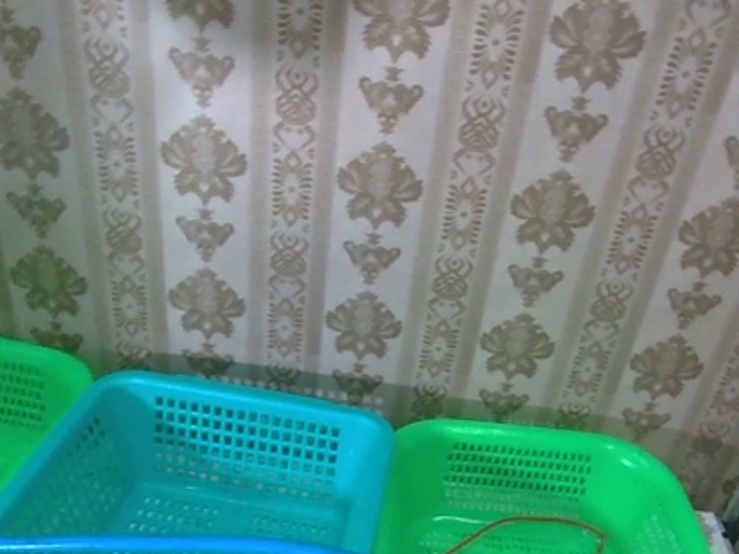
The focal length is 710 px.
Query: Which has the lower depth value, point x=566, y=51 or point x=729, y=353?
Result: Point x=566, y=51
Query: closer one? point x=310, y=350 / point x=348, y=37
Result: Point x=348, y=37
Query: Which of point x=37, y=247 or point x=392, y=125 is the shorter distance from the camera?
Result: Point x=392, y=125
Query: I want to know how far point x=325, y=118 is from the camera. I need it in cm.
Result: Around 55.7 centimetres
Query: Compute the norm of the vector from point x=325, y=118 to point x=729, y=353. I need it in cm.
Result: Around 41.4 centimetres
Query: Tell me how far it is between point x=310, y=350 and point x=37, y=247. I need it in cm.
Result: Around 25.2 centimetres
